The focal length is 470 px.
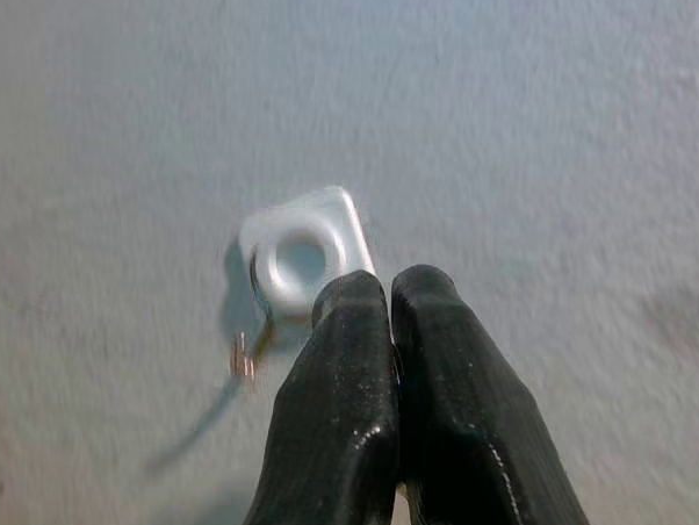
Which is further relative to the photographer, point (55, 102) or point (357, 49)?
point (55, 102)

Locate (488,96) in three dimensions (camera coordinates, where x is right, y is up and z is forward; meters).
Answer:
(0.046, 0.055, 0.154)

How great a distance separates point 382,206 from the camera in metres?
0.158

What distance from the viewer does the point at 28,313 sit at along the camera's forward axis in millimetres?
199

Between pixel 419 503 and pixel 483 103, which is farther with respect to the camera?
pixel 483 103

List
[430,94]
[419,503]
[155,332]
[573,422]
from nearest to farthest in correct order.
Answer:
[419,503] → [573,422] → [430,94] → [155,332]

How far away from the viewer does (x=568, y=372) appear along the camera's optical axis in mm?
139

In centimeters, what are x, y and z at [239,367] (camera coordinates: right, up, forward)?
(-3.9, -3.8, 16.8)

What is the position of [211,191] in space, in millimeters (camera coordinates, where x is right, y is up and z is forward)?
(-53, 28, 179)

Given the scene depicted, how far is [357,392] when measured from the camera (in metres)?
0.062

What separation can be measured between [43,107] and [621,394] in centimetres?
25.4

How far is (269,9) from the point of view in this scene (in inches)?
7.07

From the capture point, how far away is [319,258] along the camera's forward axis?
0.519ft

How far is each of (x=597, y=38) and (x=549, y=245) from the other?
0.067 m

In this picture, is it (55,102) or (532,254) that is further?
(55,102)

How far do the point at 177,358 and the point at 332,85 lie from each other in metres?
0.117

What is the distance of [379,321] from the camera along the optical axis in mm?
77

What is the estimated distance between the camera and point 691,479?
0.129 metres

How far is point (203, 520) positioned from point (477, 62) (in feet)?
0.608

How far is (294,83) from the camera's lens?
0.174 meters

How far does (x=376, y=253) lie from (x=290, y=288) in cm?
3.2

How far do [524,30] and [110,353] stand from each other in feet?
0.629

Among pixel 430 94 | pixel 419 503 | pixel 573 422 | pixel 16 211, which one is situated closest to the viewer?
pixel 419 503
